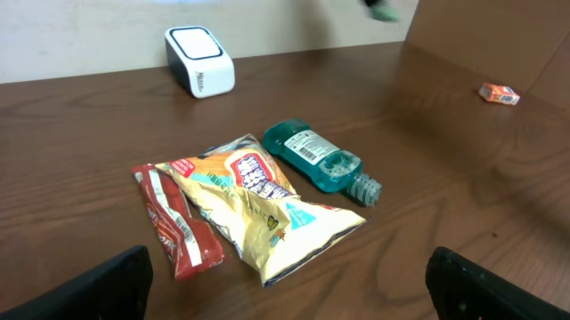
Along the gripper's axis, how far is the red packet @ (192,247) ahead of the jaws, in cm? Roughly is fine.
approximately 12 centimeters
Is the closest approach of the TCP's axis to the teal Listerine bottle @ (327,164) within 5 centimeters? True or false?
false
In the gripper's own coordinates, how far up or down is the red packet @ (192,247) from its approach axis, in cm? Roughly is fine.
down: 11 centimeters
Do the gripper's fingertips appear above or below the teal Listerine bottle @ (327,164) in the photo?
below
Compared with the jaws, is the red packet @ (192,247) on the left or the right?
left
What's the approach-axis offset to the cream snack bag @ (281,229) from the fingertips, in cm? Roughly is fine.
approximately 12 centimeters
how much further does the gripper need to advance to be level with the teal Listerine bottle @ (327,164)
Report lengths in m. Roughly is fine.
approximately 0.26 meters
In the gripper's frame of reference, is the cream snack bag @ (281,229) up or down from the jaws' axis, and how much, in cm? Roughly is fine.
down: 9 centimeters
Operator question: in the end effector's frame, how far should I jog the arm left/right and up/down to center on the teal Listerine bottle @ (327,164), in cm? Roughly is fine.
right: 5 centimeters and down: 9 centimeters
